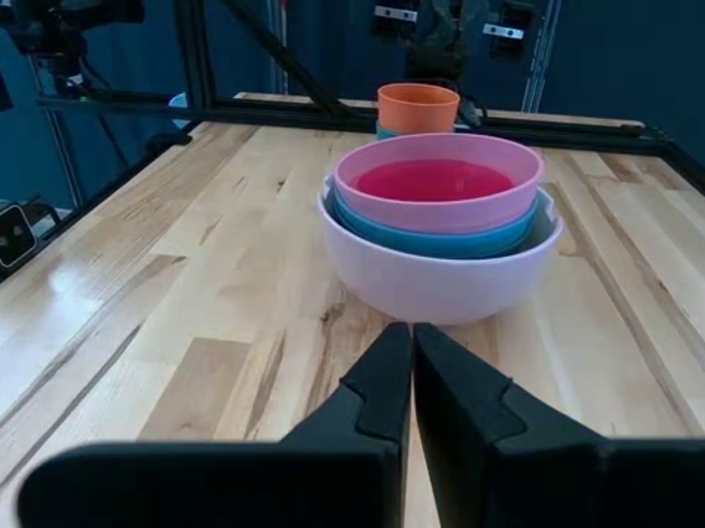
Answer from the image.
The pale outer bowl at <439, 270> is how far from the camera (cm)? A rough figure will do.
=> Roughly 29 centimeters from the viewpoint.
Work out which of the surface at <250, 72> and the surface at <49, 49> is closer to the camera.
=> The surface at <49, 49> is closer to the camera.
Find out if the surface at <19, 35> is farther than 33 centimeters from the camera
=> Yes
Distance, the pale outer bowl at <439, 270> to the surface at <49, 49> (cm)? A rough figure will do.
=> Estimated: 75 centimeters.
